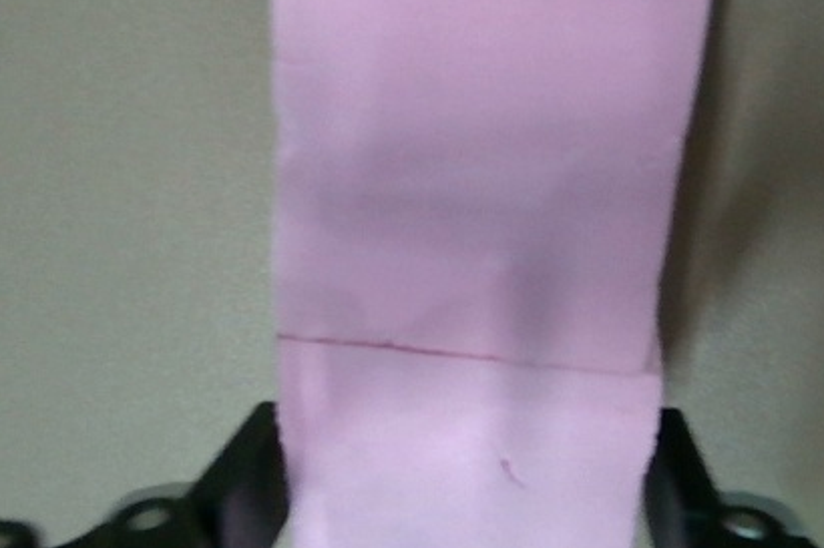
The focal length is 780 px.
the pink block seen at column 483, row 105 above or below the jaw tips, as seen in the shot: Above
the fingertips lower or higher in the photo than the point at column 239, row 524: Higher
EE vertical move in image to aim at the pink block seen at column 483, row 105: Up
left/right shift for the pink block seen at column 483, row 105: Right by 0.5 cm
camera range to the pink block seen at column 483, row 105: 11.1 cm
